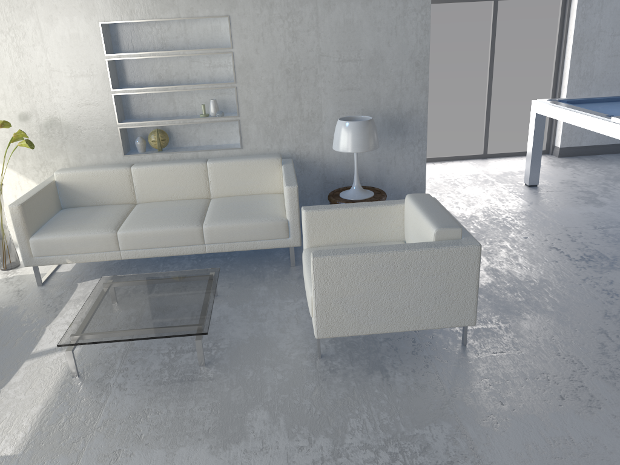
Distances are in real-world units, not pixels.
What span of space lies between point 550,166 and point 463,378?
13.5ft

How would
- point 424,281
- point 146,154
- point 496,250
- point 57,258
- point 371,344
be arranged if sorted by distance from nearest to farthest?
point 424,281, point 371,344, point 57,258, point 496,250, point 146,154

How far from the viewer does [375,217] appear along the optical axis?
3.11 meters

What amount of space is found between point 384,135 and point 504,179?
185 cm

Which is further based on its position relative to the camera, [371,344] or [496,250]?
[496,250]

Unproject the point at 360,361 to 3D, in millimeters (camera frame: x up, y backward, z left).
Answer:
(-645, -2691, -253)

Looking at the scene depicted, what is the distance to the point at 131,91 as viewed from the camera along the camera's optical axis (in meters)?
4.05

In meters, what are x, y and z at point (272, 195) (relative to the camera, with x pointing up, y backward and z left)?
(0.29, -4.12, 0.29)

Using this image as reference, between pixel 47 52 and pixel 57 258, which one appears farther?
pixel 47 52

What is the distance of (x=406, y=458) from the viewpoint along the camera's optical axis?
2.08 m

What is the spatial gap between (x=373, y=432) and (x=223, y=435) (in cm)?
63

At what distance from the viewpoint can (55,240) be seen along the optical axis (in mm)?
3549

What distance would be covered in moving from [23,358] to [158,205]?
1.49m

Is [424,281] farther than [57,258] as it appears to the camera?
No

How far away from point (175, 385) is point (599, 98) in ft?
14.7

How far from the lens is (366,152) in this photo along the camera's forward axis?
4.36 meters

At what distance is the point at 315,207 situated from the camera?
311 centimetres

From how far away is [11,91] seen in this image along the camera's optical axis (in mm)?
3990

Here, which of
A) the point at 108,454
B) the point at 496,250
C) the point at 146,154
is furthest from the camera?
the point at 146,154

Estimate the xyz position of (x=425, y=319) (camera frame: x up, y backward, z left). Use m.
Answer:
(-0.43, -2.62, -0.56)

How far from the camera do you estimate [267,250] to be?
408 centimetres

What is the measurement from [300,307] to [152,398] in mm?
1041

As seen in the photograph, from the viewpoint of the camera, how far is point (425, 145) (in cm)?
438
